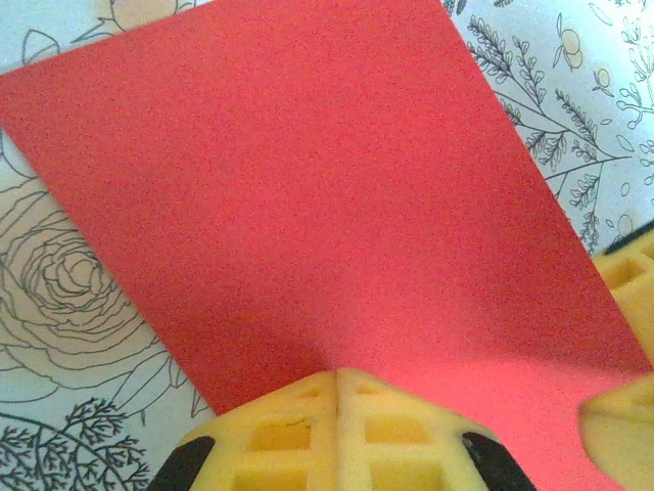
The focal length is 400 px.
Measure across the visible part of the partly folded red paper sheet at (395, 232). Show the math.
Physical span ≈ 10.3 cm
Opposite edges: (179, 362), (528, 153)
Apparent span = √((528 - 179)² + (362 - 153)²) = 407 px
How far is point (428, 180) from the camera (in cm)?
10.1
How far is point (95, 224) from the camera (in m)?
0.076
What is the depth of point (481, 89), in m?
0.106
